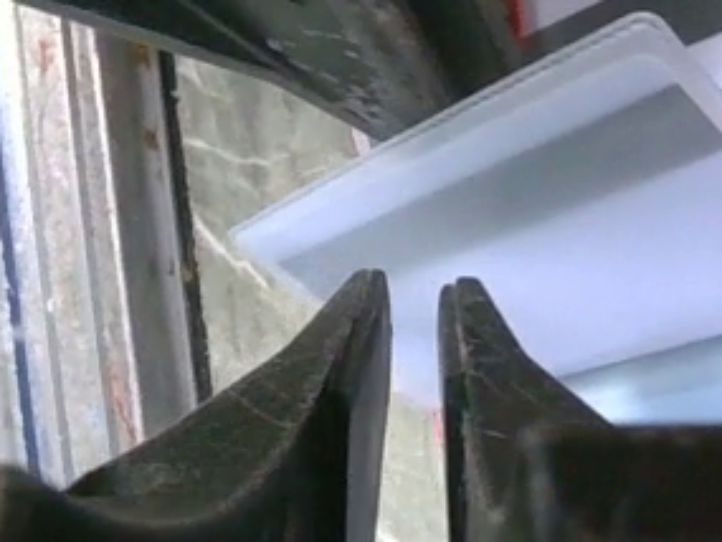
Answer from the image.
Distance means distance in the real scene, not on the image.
Measured point to point, pixel [639, 92] and pixel [373, 170] are 45 millimetres apart.
Measured point to point, pixel [614, 241] and pixel [69, 373] are 221 millimetres apart.
Measured point to point, pixel [79, 391] and pixel [290, 8] are 208 millimetres apart.
